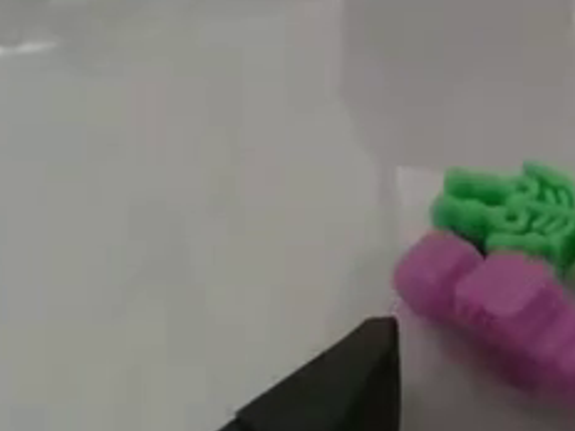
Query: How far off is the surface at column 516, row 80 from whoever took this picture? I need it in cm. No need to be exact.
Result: around 16 centimeters
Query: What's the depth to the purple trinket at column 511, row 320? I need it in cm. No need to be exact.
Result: around 11 centimeters
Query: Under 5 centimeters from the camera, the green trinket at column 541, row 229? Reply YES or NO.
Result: NO
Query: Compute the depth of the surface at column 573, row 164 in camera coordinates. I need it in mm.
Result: around 139 millimeters
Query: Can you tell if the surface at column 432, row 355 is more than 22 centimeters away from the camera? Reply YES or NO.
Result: NO
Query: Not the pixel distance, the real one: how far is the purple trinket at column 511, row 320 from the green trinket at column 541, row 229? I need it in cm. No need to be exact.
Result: around 2 centimeters
